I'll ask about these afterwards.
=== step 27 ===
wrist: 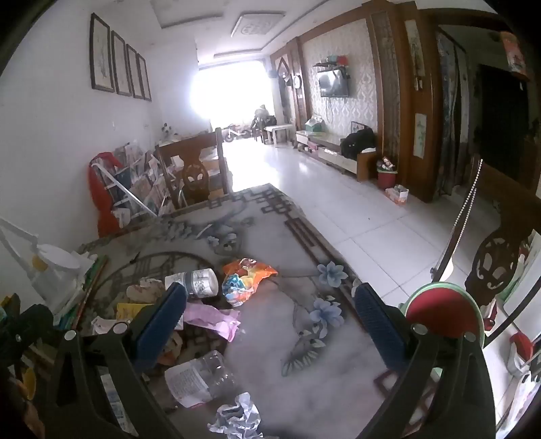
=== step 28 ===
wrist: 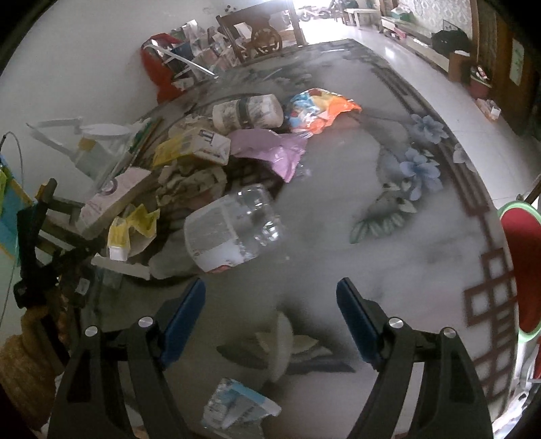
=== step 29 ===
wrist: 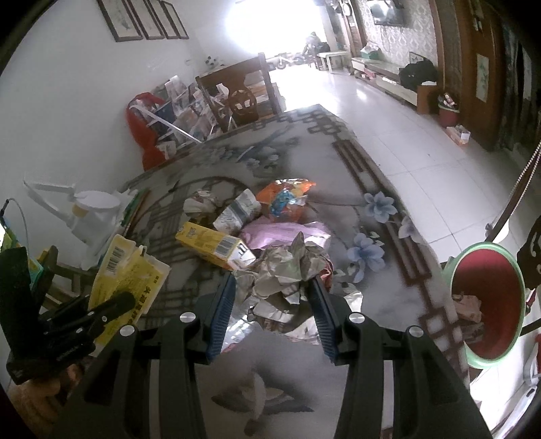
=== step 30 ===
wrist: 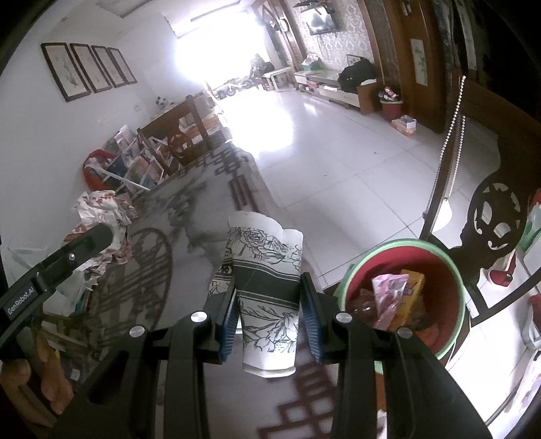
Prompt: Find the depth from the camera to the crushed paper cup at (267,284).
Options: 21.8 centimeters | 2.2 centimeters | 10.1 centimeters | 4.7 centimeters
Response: 10.1 centimeters

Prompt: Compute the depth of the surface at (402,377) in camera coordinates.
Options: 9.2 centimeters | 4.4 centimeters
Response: 4.4 centimeters

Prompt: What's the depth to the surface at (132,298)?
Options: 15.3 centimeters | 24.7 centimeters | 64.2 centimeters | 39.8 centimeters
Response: 39.8 centimeters

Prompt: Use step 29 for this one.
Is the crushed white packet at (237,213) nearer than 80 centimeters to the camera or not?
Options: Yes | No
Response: Yes

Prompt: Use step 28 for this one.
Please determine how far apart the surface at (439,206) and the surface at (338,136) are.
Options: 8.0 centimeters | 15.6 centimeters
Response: 15.6 centimeters

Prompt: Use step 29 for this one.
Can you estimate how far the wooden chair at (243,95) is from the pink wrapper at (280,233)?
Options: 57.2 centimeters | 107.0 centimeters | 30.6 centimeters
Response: 107.0 centimeters

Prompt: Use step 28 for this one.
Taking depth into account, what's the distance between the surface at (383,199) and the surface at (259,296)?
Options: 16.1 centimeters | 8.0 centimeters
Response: 16.1 centimeters

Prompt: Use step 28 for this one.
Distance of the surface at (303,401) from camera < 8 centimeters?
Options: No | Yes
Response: No

